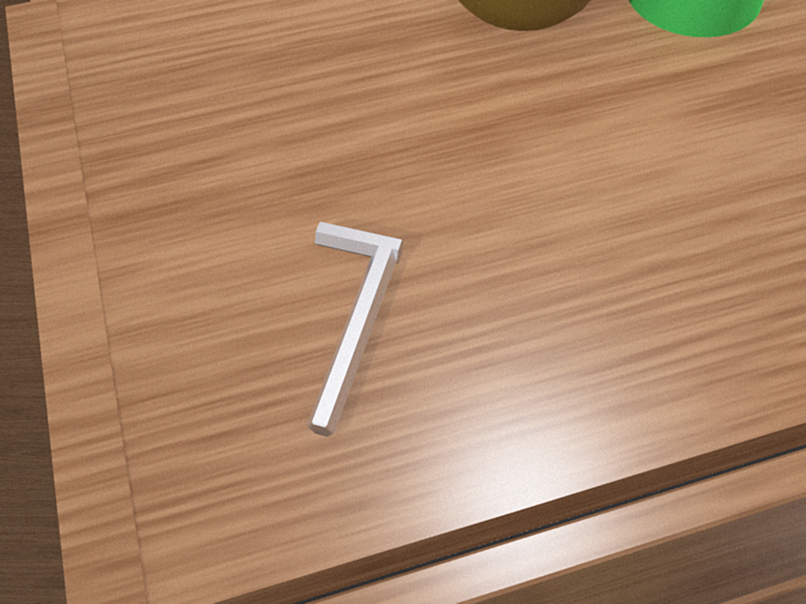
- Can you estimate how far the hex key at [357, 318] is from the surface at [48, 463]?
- Approximately 134.5 cm.
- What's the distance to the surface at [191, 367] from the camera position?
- Approximately 23.5 cm.
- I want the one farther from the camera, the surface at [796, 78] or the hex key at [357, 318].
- The surface at [796, 78].
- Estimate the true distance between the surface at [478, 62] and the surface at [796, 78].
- Approximately 10.0 cm.
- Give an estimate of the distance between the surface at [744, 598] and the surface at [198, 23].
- Approximately 28.3 cm.
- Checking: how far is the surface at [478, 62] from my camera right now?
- Approximately 29.7 cm.
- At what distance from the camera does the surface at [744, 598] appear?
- Approximately 34.1 cm.
